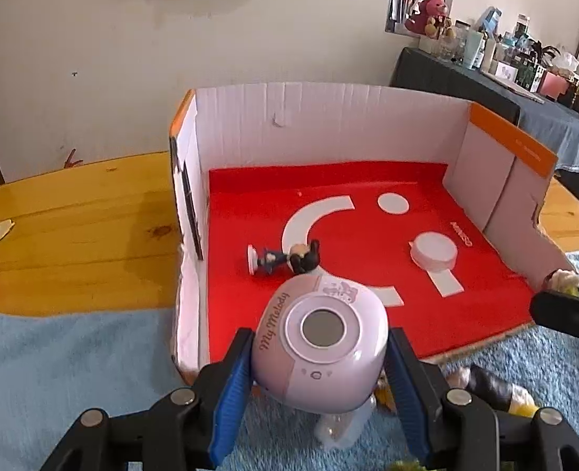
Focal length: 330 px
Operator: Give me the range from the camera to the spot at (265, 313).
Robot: approx. 0.112m
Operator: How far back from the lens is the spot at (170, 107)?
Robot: approx. 1.136m
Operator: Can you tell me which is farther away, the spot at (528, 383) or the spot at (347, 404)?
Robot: the spot at (528, 383)
